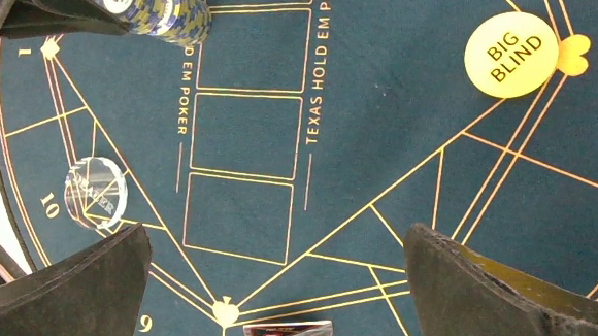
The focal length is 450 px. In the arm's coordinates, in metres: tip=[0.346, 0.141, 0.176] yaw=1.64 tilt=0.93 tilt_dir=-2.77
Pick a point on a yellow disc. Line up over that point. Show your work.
Yellow disc: pixel (511, 49)
Where the gripper would land: (370, 203)
Offset right in the image: about 0.086 m
Offset up in the image: about 0.093 m
Image right, in the arm's axes = (cos(yaw), sin(yaw)) = (cos(1.64), sin(1.64)) = (-0.069, 0.998)
Image up, in the arm's axes = (-sin(yaw), cos(yaw)) = (-0.998, -0.069)
Move = offset right * image right + offset up * image up = 0.086 * (-0.069, 0.998) + 0.093 * (-0.998, -0.069) = (-0.099, 0.079) m
Target = tip + move = (0.346, 0.141) + (-0.099, 0.079) = (0.247, 0.220) m
Distance to move = sqrt((-0.099)^2 + 0.079^2) = 0.127 m
Lined up before moving (within 0.02 m)? 0.127 >= 0.02, so no
